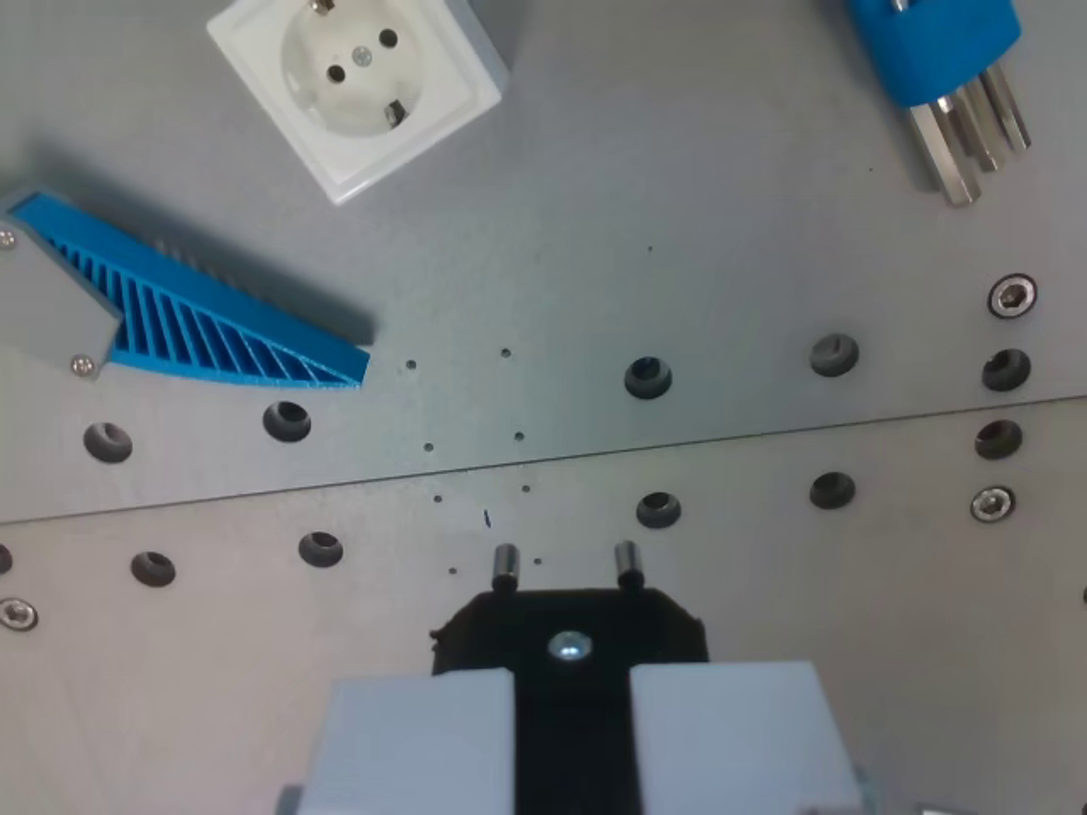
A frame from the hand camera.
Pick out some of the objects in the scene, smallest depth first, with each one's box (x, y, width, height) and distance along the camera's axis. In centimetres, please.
- white power socket: [207, 0, 301, 204]; 31.1 cm
- blue hex key set: [849, 0, 182, 207]; 32.2 cm
- blue ribbed plastic finger: [12, 194, 357, 195]; 34.6 cm

